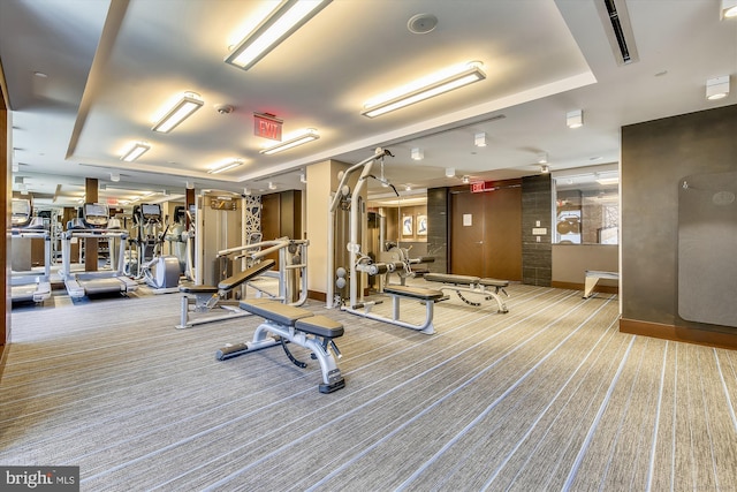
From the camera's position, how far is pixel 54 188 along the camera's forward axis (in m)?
9.99

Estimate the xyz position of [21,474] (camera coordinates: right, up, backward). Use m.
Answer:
(-1.67, -1.09, -1.54)

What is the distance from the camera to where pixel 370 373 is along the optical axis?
8.87 ft

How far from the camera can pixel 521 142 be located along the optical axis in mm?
5066

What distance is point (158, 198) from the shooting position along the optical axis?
1278cm

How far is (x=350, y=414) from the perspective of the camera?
6.85 feet

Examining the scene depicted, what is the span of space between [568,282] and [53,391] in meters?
8.54

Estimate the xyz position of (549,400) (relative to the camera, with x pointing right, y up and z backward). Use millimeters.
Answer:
(1294, -1101, -2291)

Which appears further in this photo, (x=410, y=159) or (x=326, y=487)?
(x=410, y=159)

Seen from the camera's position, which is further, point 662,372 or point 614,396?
point 662,372

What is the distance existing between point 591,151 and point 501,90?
328cm

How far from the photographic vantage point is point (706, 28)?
231 cm

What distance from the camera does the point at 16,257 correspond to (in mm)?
7336

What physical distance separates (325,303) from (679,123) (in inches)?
212

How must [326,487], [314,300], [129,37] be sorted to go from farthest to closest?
[314,300] > [129,37] > [326,487]

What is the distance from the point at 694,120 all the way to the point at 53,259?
696 inches

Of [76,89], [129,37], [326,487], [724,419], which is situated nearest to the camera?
[326,487]

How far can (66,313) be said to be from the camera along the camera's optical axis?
15.5 feet

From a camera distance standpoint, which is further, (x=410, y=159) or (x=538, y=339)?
(x=410, y=159)

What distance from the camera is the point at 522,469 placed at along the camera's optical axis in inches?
63.3

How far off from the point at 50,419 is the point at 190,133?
417 centimetres

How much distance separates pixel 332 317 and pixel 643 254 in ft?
13.4

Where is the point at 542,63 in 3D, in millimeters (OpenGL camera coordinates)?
(1614, 1683, -2971)
